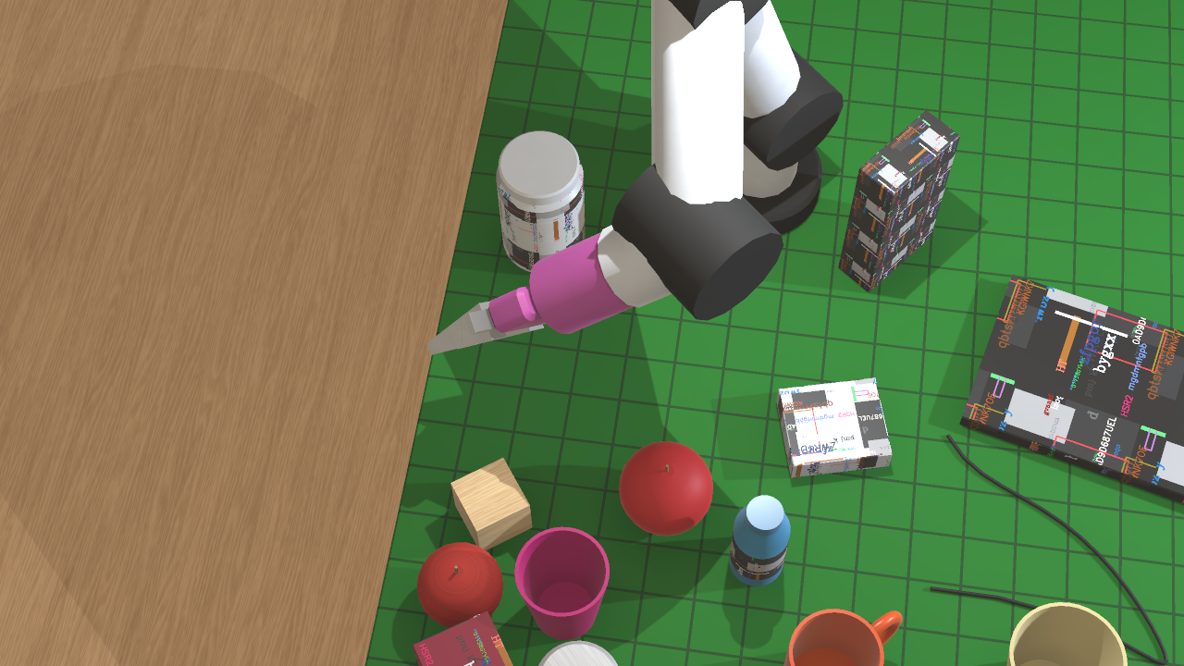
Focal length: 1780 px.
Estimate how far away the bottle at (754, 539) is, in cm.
145.0
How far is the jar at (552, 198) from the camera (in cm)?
157.1
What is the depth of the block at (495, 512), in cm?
156.6
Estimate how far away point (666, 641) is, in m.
1.48
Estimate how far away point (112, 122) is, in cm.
277.0
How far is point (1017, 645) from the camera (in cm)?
141.4
